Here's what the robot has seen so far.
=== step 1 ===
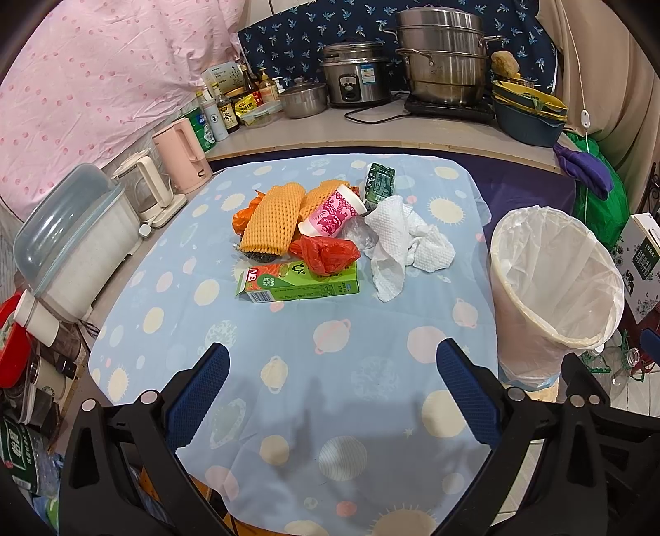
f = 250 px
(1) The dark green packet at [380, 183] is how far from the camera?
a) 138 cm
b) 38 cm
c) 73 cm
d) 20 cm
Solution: b) 38 cm
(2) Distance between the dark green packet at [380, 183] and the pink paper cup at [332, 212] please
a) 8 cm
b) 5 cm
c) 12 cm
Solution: c) 12 cm
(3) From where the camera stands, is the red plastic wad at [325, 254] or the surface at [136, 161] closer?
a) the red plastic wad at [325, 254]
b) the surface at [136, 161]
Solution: a) the red plastic wad at [325, 254]
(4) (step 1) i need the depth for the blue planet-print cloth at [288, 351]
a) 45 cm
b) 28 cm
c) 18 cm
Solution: b) 28 cm
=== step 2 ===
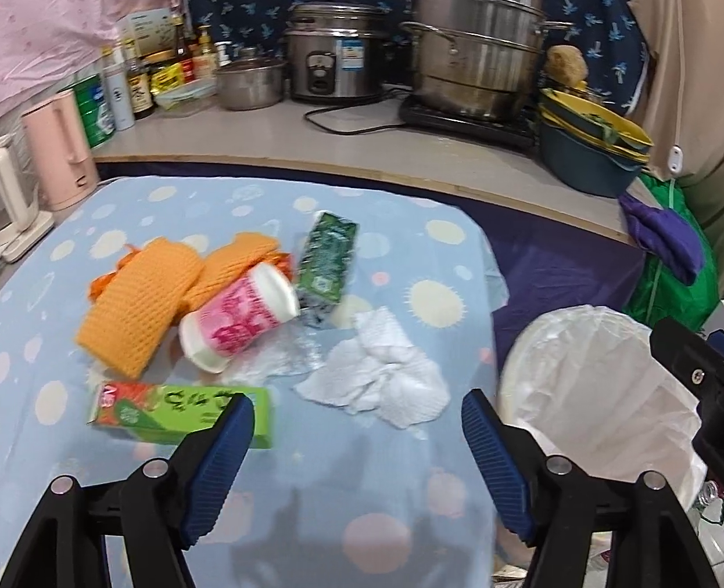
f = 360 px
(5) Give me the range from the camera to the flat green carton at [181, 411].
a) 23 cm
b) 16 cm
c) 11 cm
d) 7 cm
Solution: a) 23 cm
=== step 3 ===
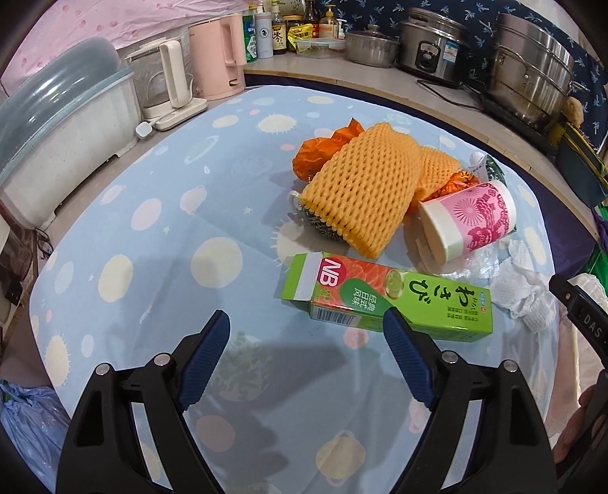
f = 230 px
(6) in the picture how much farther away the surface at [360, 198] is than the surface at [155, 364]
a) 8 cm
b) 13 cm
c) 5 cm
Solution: a) 8 cm
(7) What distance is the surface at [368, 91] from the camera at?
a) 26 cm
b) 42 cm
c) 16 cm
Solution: b) 42 cm
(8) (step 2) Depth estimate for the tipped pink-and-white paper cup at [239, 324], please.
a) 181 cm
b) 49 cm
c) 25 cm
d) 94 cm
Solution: c) 25 cm
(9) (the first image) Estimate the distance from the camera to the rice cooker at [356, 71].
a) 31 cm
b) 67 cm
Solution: b) 67 cm
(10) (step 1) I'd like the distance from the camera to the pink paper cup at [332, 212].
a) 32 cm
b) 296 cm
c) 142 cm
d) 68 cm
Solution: a) 32 cm
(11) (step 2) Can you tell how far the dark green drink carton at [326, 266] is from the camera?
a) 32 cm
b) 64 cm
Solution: a) 32 cm
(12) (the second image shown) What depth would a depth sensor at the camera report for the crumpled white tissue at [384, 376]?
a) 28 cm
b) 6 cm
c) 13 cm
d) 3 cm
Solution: a) 28 cm
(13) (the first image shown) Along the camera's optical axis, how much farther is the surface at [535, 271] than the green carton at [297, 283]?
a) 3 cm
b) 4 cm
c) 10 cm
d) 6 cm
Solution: d) 6 cm
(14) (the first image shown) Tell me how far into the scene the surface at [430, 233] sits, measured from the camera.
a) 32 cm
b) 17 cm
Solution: a) 32 cm
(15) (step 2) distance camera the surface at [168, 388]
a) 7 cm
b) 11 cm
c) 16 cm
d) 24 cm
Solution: d) 24 cm
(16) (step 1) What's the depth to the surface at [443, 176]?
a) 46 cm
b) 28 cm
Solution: a) 46 cm
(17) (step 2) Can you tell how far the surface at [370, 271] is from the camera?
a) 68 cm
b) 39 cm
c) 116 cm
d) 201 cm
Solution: b) 39 cm
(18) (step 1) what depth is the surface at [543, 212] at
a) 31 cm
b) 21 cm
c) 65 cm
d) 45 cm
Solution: a) 31 cm
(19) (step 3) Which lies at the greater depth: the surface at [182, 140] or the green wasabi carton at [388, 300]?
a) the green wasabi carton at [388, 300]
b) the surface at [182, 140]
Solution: b) the surface at [182, 140]
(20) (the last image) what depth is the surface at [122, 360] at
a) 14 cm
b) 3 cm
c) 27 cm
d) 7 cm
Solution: a) 14 cm
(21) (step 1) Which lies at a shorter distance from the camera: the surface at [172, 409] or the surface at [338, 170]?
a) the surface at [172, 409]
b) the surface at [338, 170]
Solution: a) the surface at [172, 409]
